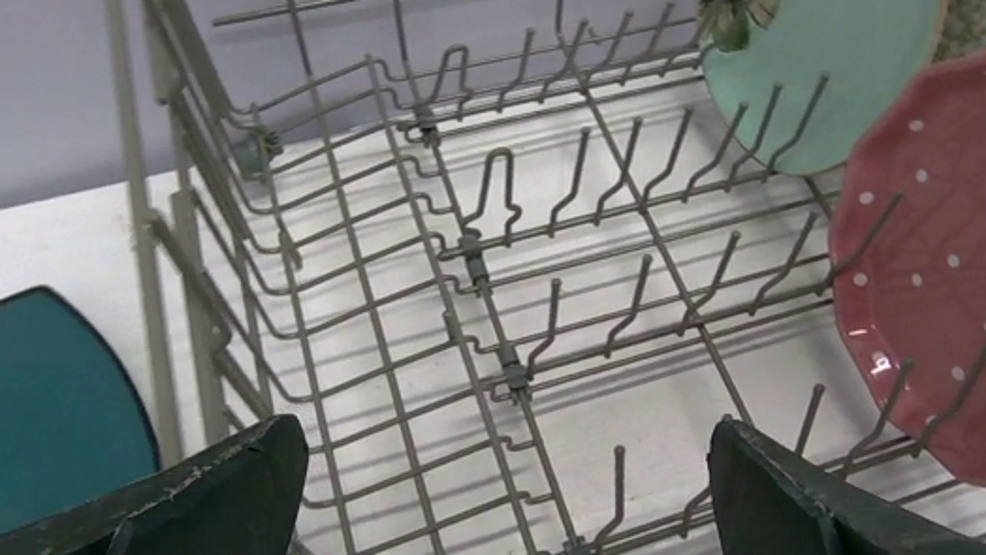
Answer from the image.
Whether the mint plate @ (x=845, y=6) is to the gripper's right.
A: No B: Yes
Answer: B: Yes
Whether the teal plate @ (x=27, y=401) is to the gripper's right.
A: Yes B: No
Answer: B: No
How far must the jaws travel forward to reach the level of the rack @ (x=510, y=379)?
A: 46 mm B: 25 mm C: 163 mm D: 87 mm
Answer: C: 163 mm
How far does the hand need to go straight ahead to be even with the mint plate @ (x=845, y=6)?
A: 300 mm B: 155 mm C: 579 mm
Answer: A: 300 mm
How far forward, along the gripper's axis, is the teal plate @ (x=27, y=401) from the tips of the jaws?
A: 94 mm B: 148 mm
Answer: B: 148 mm
